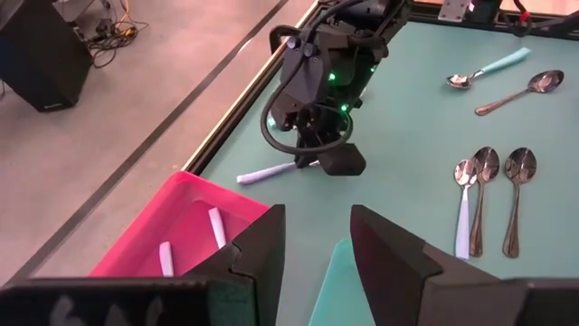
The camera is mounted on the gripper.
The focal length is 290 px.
farthest of the spot at pixel (153, 148) and the spot at pixel (363, 220): The spot at pixel (153, 148).
sensor-to-spot at pixel (500, 275) distance: 35.9 cm.
distance between the spot at pixel (153, 148) and the spot at pixel (386, 148): 158.9 cm.
the spot at pixel (479, 123) range from camera: 49.3 cm.
estimated depth of the spot at pixel (371, 296): 8.6 cm.
